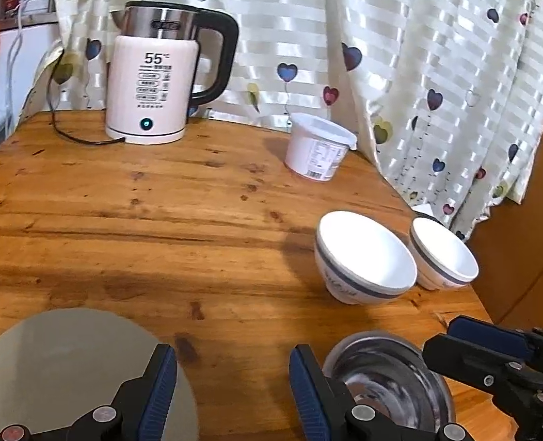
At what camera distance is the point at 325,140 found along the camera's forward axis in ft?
1.604

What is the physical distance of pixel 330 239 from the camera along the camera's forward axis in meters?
0.302

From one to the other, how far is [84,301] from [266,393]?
167 mm

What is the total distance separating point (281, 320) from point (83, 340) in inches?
6.68

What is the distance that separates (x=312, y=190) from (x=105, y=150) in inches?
13.08

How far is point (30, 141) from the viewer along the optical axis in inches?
16.23

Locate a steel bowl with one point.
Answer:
(387, 386)

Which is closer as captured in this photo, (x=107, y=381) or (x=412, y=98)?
(x=107, y=381)

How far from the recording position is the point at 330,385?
0.287ft

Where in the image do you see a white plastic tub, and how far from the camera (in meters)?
[318, 146], 0.497 meters

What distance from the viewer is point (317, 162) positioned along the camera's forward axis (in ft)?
1.696

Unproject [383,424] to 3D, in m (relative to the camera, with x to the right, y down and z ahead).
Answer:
(0.031, 0.051, 0.067)

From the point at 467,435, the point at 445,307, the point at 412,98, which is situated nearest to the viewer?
the point at 467,435

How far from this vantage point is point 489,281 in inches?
36.81

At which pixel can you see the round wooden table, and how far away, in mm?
(140, 236), 308 mm

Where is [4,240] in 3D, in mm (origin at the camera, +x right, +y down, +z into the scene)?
(-271, 9, 241)

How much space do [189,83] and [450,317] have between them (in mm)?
524

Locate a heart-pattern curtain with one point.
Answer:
(387, 30)

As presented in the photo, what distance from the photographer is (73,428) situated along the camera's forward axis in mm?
55

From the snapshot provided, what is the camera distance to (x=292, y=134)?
0.523 metres

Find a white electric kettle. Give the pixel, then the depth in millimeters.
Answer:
(155,76), 427 millimeters

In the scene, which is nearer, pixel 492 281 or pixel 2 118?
pixel 2 118
